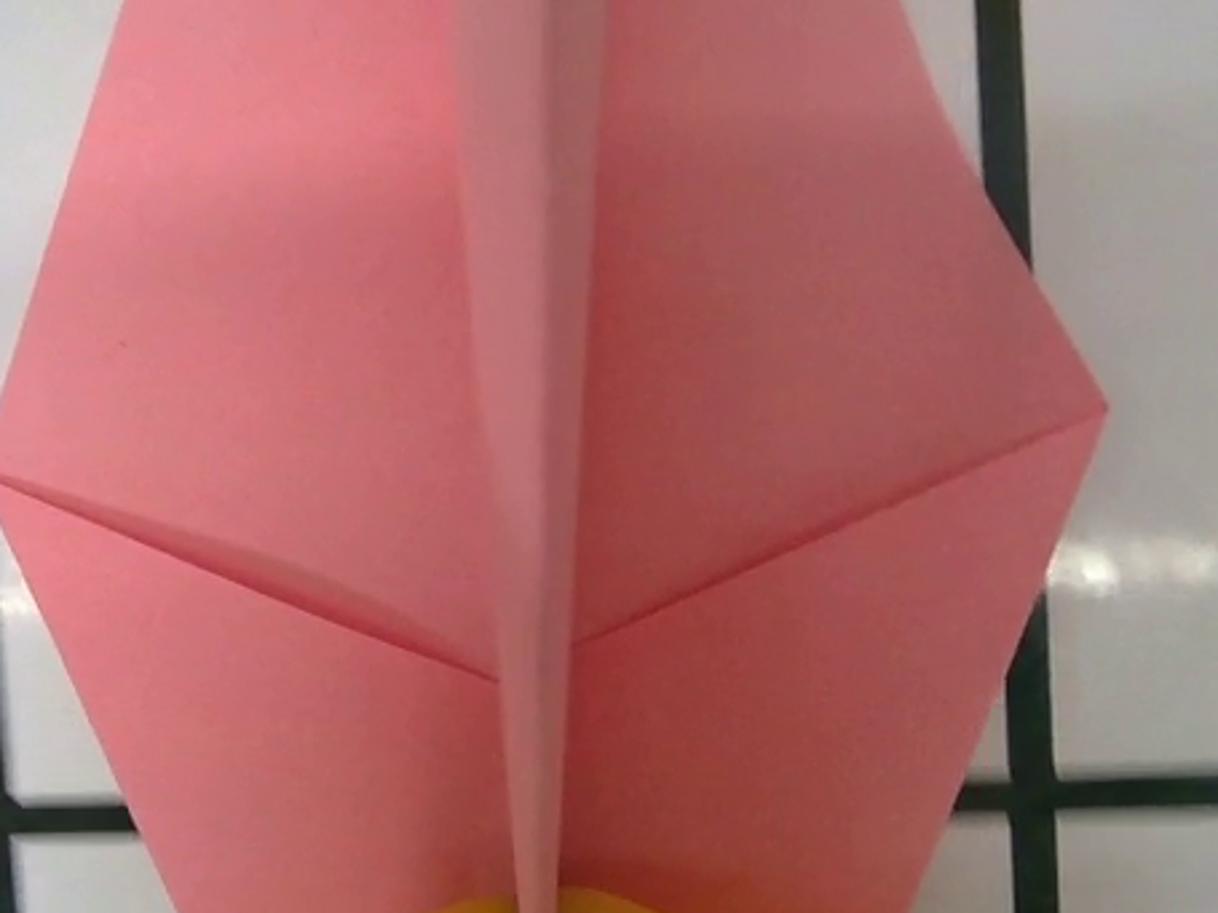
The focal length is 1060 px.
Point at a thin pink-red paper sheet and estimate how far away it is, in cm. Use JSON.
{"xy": [552, 410], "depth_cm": 9.4}
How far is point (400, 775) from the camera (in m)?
0.097
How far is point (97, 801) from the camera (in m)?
0.107
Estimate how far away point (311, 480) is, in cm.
9.6
